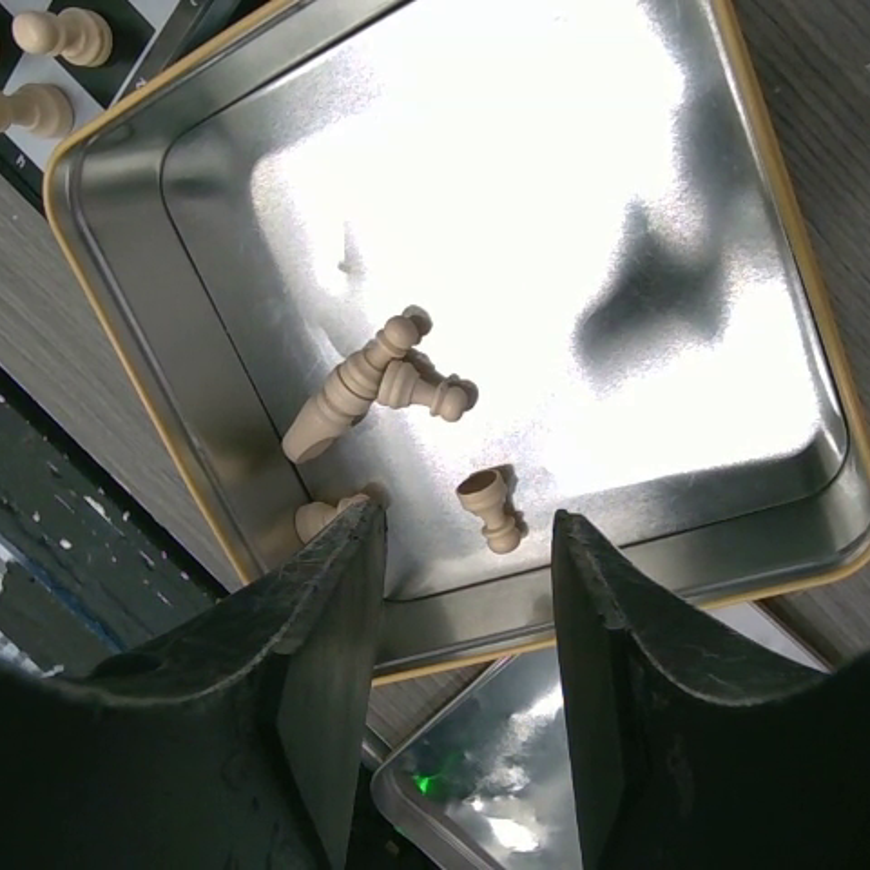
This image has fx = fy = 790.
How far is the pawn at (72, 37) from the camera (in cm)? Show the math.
Real size ≈ 2.7 cm
Endpoints: (13, 37), (111, 37)
Apparent size = 111 − 13 = 98 px
Distance from the camera = focal length × real size / apparent size = 790 × 2.7 / 98 = 21.8 cm
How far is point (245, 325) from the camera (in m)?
0.27
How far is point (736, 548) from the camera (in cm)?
23.6
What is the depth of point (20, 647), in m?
0.37
